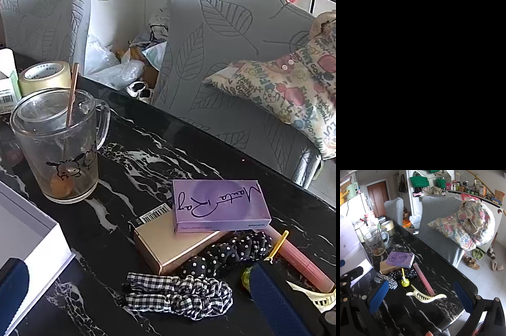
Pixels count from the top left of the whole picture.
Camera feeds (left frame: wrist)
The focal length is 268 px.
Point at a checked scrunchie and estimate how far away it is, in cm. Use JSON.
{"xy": [176, 296], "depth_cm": 20.6}
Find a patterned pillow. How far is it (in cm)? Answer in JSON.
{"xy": [325, 85], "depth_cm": 33.2}
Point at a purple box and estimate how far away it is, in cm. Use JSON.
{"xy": [221, 206], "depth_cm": 23.2}
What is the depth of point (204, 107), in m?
0.540
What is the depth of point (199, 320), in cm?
21.3
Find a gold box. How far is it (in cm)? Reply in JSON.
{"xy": [176, 247], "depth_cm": 22.4}
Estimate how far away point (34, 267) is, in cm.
20.5
